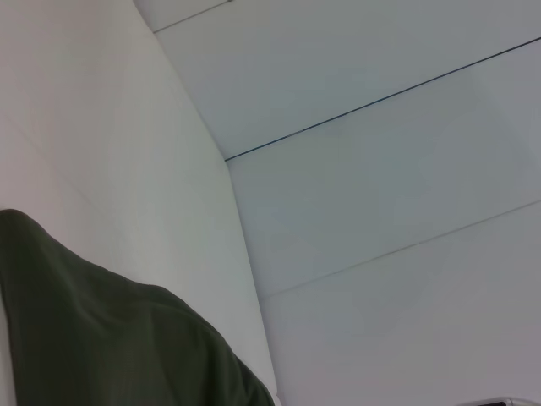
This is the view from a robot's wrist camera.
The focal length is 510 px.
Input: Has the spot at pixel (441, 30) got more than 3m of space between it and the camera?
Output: nope
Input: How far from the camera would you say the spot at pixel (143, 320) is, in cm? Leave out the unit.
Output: 44.7
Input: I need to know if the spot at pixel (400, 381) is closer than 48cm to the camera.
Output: nope
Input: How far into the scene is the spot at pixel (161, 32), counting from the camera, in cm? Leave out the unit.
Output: 94.2
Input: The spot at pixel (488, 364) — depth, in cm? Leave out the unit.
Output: 84.5
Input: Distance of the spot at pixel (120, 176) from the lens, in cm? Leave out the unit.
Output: 52.7
